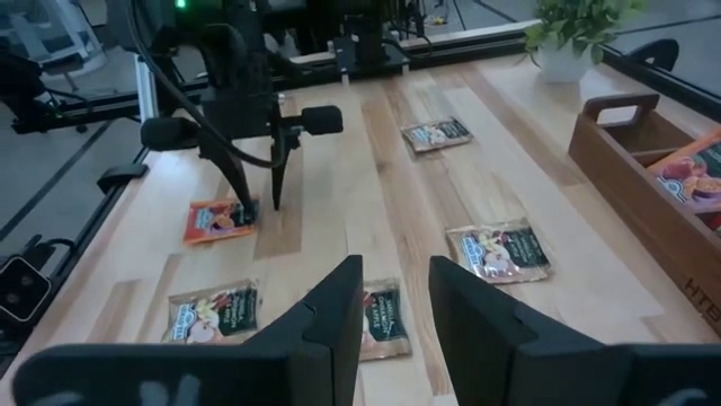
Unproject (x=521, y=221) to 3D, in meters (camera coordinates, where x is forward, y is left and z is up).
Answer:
(0.338, -0.148, -0.015)

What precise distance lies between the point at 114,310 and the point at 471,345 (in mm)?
342

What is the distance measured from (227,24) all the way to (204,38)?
26mm

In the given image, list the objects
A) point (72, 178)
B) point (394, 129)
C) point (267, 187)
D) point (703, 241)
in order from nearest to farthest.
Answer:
point (703, 241) → point (267, 187) → point (394, 129) → point (72, 178)

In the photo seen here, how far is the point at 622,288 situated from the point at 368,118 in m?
0.368

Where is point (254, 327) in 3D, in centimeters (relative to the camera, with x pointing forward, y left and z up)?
(28.2, 8.3, -9.5)

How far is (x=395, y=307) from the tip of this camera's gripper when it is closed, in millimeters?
182

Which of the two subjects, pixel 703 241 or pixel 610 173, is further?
pixel 610 173

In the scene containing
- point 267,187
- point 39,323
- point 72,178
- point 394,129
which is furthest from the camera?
point 72,178

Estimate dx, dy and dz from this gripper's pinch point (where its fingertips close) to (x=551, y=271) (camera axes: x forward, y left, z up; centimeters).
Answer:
(18.4, -14.2, -3.5)

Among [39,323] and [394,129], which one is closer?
[39,323]

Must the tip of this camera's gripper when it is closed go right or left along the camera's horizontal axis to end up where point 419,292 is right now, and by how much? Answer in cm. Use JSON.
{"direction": "right", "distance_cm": 3.6}

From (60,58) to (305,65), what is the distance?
9.783ft

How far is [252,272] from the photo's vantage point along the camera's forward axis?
33.0cm

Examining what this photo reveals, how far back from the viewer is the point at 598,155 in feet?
1.161

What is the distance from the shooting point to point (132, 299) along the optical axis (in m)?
0.320

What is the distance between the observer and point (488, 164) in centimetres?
41.5

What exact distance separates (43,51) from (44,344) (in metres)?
3.253

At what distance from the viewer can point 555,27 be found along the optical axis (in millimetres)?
471

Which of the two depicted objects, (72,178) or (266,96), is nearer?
(266,96)

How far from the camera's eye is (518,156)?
0.419 meters

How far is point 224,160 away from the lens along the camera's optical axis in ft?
1.168

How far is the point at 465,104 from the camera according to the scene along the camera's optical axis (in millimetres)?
533

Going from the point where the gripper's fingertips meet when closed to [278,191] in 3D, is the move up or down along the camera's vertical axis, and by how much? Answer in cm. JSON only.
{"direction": "up", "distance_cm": 3.3}

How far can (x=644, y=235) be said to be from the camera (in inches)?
11.80

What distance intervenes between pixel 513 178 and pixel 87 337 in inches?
16.53

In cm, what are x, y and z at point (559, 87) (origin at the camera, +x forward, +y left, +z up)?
(53.9, -29.4, 17.4)
